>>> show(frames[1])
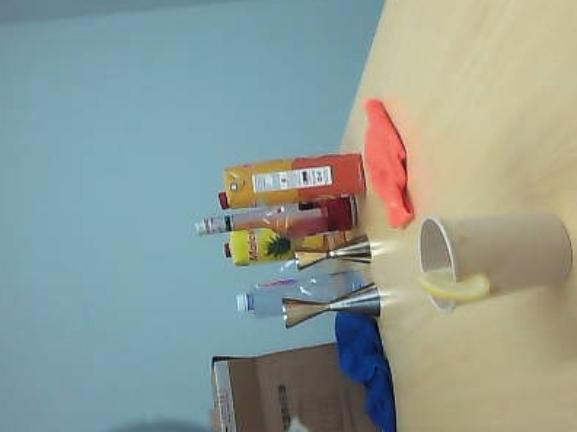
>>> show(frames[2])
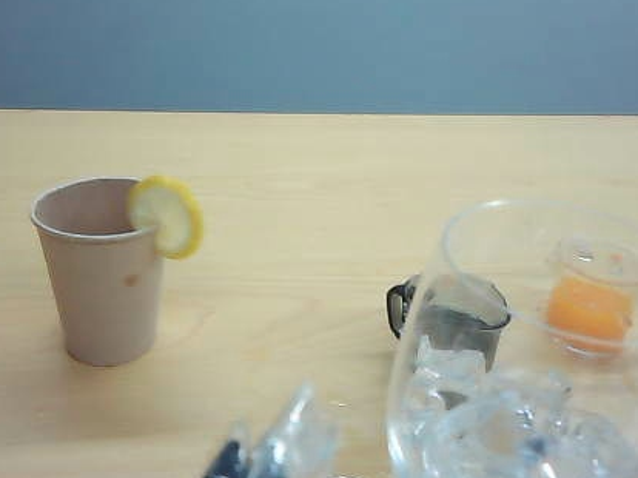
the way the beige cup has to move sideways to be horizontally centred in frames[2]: right.
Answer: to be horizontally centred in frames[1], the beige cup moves left.
